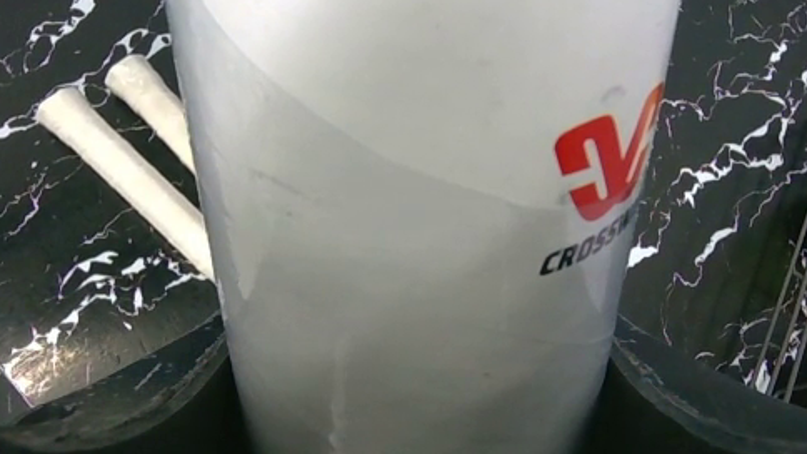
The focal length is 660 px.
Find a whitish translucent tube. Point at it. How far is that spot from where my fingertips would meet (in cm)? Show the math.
Where the fingertips would meet: pixel (424, 296), depth: about 14.9 cm
Whitish translucent tube: pixel (67, 116), depth: about 39.4 cm
Forward = object depth - fingertip depth = 39.4 - 14.9 = 24.5 cm
Right of the fingertips: about -22.0 cm
Down from the fingertips: about -7.7 cm
Total distance = sqrt(forward^2 + right^2 + down^2) = sqrt(24.5^2 + (-22.0)^2 + (-7.7)^2) = 33.8 cm
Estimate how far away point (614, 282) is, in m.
0.078
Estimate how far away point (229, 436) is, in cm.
9.5
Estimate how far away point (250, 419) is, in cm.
9.0
